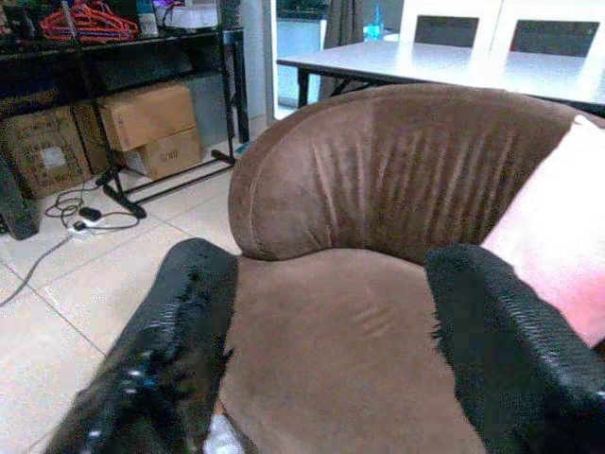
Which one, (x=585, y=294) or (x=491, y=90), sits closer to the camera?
(x=585, y=294)

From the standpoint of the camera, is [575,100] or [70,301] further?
[70,301]

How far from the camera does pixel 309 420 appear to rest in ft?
1.724

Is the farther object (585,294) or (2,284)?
(2,284)

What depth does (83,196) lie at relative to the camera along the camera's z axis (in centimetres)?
183.7

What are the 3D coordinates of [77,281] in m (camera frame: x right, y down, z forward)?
(-0.792, 0.199, 1.341)

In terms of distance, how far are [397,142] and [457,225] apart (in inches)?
8.37

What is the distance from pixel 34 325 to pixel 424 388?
1.180 m

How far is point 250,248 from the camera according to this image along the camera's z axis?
83.6 cm

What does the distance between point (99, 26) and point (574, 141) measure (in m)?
1.596

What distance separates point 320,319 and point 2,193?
1.456m

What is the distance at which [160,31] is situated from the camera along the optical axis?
182.5cm

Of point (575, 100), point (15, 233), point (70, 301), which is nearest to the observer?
point (575, 100)

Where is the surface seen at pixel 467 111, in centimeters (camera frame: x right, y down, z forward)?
(33.0, -22.9, 77.0)

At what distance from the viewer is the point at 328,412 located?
53.1cm

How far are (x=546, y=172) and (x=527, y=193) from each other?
3.8cm

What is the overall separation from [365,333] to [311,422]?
177 millimetres

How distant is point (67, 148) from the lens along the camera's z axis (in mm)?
1840

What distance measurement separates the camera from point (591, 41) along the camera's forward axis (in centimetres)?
119.6

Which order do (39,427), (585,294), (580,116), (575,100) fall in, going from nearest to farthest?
(585,294) < (580,116) < (575,100) < (39,427)

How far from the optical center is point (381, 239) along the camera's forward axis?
2.881 ft

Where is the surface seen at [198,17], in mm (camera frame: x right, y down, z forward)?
(-506, -1001, 1843)

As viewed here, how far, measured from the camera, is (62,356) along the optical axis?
1.081 meters
